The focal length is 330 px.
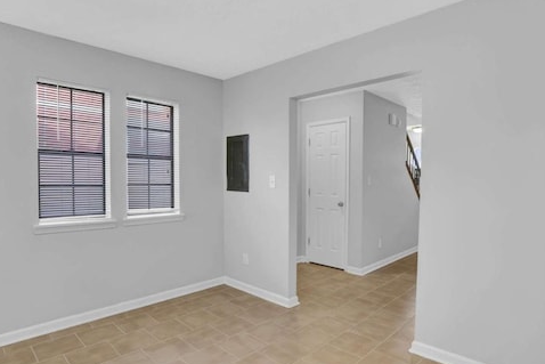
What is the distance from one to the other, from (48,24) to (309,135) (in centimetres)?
366

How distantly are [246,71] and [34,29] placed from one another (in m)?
2.07

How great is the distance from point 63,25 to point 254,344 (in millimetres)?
3057

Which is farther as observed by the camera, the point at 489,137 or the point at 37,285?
the point at 37,285

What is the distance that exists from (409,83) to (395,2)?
2120 mm

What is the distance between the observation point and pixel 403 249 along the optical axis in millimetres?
5681

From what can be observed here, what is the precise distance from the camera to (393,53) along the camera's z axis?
2679 millimetres

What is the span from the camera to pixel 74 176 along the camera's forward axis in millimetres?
3024

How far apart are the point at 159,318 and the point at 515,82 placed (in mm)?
3458

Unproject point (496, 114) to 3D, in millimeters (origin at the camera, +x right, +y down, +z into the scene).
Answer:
(1489, -453, 2252)

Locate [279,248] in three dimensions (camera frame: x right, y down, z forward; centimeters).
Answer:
(7, 71, 364)

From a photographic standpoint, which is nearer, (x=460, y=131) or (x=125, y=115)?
(x=460, y=131)

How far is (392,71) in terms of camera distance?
106 inches

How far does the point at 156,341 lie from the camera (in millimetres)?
2770

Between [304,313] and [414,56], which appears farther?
[304,313]

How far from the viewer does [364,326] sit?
3130 millimetres

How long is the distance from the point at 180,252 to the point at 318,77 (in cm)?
245

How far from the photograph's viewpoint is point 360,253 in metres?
4.68

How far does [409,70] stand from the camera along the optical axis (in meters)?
2.61

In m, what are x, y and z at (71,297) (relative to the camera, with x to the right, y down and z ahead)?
(-1.85, 1.05, 2.99)

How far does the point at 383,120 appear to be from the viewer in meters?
5.08

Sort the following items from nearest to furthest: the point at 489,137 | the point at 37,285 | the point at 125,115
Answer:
1. the point at 489,137
2. the point at 37,285
3. the point at 125,115

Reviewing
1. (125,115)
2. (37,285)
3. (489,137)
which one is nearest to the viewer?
(489,137)
